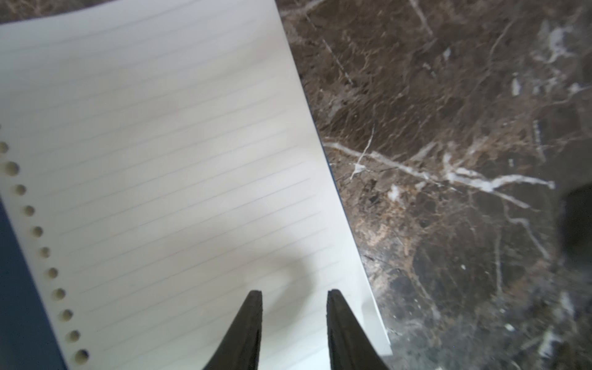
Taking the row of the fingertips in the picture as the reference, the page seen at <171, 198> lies above it.
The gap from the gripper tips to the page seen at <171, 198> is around 0.08 metres.
